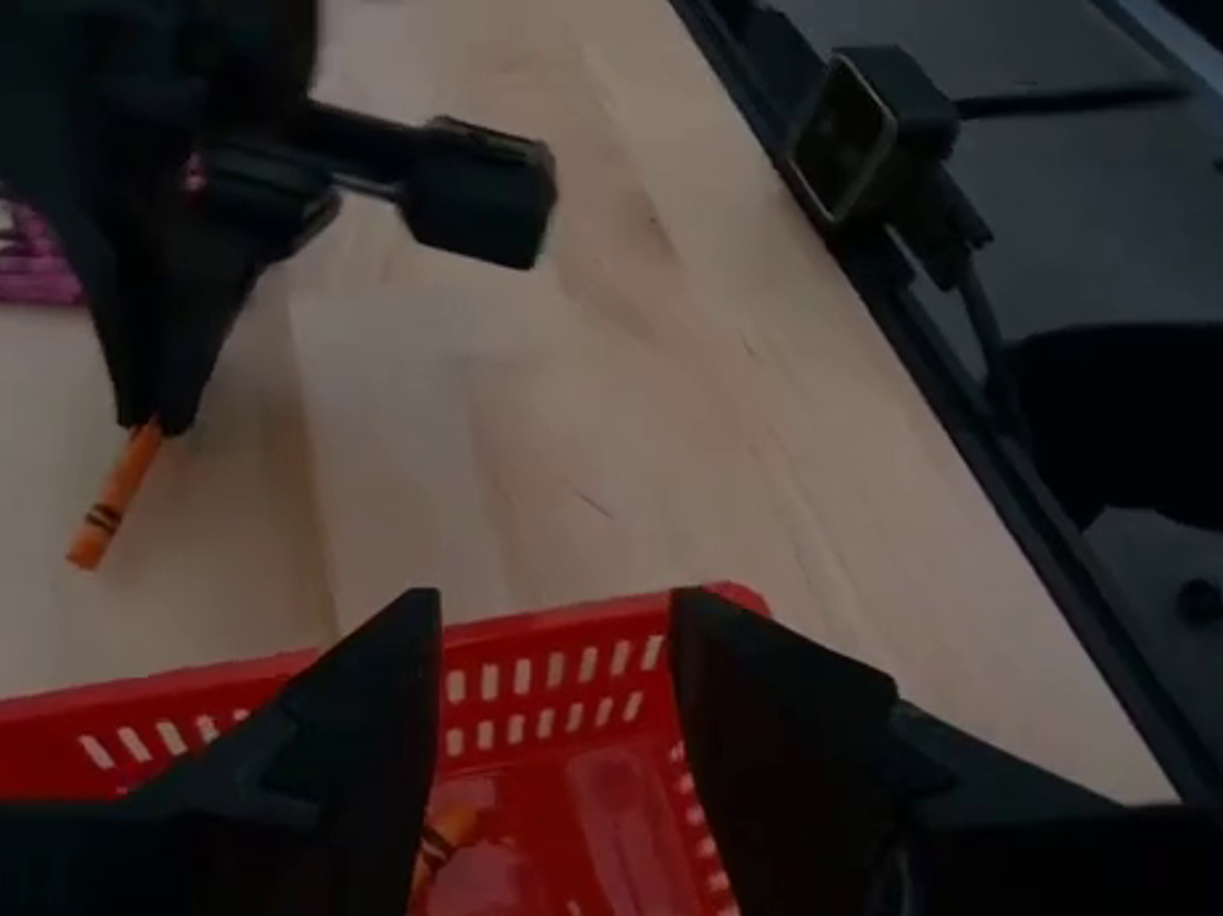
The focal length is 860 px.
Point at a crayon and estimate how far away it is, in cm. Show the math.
Position in the image: (101, 520)
Edges: (76, 565), (158, 426)
Apparent size = sqrt((158 - 76)^2 + (565 - 426)^2) = 161 px
Physical size ≈ 4.4 cm
Distance from the camera = focal length * physical size / apparent size = 860 * 4.4 / 161 = 23.5 cm
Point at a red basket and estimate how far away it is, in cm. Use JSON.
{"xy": [588, 864], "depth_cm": 19.6}
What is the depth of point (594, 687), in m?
0.19
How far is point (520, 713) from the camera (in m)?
0.19
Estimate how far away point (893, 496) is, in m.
0.26
